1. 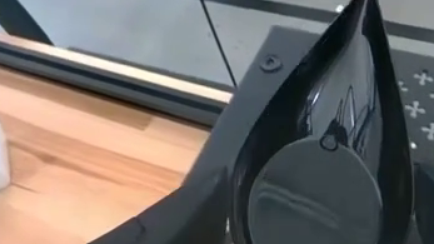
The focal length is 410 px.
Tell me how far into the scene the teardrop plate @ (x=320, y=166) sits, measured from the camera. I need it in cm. Looks like 10.4 centimeters.
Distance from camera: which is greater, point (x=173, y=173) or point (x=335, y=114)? Point (x=173, y=173) is the farther one.
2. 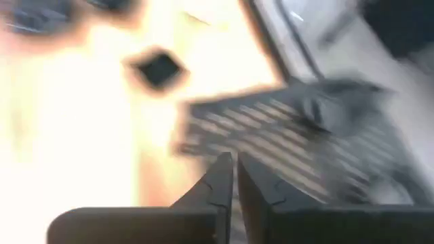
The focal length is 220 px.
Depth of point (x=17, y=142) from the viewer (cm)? The camera is 26.3 centimeters from point (x=17, y=142).
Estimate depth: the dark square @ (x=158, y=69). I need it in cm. 34.1 centimeters, roughly.
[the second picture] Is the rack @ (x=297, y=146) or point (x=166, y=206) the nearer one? That's point (x=166, y=206).
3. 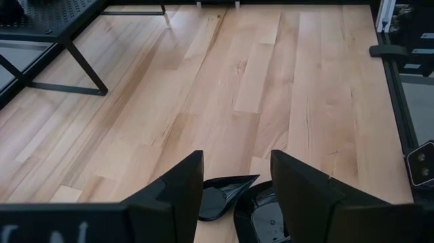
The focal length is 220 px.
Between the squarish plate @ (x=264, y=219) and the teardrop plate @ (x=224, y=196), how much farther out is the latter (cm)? Something like 3.7 centimeters.
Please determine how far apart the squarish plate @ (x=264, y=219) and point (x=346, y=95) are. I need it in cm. Straight line: 25.1 centimeters.
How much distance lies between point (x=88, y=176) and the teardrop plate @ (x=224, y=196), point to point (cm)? The distance is about 21.4 centimeters.
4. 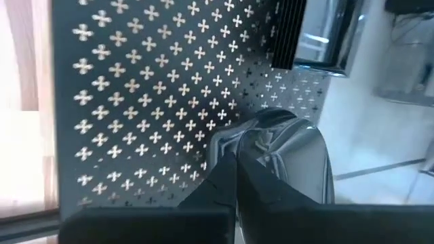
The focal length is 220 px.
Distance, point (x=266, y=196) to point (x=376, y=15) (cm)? Straight line: 238.8 centimeters.
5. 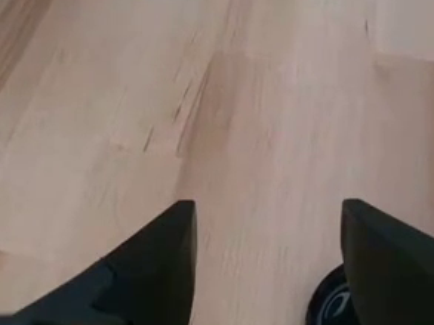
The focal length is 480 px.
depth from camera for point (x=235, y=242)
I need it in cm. Around 22.6 centimeters.
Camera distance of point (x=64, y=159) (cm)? 24.9 centimeters.
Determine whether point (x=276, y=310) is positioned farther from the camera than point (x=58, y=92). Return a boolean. False
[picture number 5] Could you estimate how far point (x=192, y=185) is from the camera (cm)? Estimated at 24.0 centimeters.
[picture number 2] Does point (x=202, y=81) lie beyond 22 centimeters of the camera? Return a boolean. True
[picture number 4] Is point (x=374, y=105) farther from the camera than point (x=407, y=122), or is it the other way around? It's point (x=407, y=122).
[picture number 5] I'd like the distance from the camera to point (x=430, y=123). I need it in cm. Maybe 25.5 centimeters.
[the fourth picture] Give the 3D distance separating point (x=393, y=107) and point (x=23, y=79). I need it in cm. My estimate is 318.3 centimeters.
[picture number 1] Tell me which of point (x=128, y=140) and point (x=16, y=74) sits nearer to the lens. Point (x=128, y=140) sits closer.
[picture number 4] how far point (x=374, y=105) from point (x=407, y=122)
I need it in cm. Best guess: 101.1 centimeters.
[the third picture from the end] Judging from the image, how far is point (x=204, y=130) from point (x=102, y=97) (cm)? Roughly 23.2 centimeters in a straight line.
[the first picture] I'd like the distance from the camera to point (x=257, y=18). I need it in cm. The camera is 167.6 centimeters from point (x=257, y=18).
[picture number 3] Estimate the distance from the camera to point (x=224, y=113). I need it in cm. 37.1 centimeters, roughly.
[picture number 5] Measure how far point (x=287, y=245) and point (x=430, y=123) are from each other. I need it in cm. About 10.6 centimeters, straight-line.
